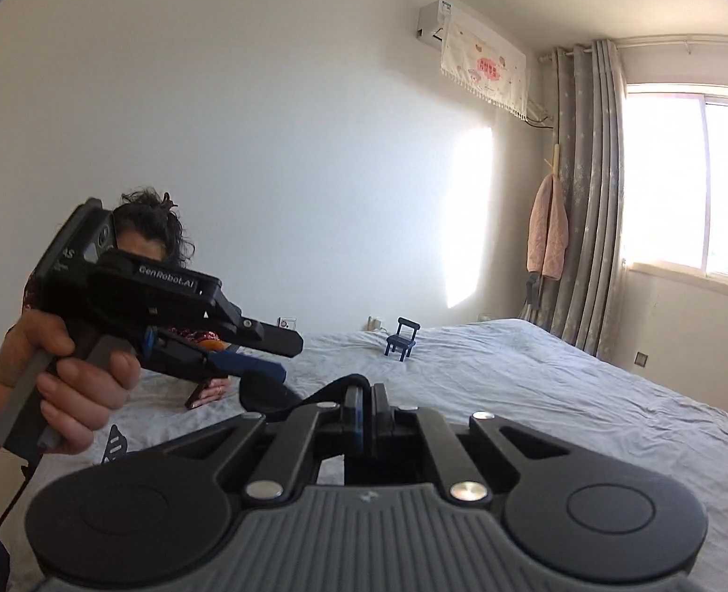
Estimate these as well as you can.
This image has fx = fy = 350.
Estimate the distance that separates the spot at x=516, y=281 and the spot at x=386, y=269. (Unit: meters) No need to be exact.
1.15 m
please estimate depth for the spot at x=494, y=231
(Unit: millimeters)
2298 mm
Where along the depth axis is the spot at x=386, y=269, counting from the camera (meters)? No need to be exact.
1.98 m
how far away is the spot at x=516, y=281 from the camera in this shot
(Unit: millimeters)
2481 mm
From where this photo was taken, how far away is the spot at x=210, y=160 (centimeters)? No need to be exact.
142 cm
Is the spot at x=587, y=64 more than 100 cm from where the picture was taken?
yes
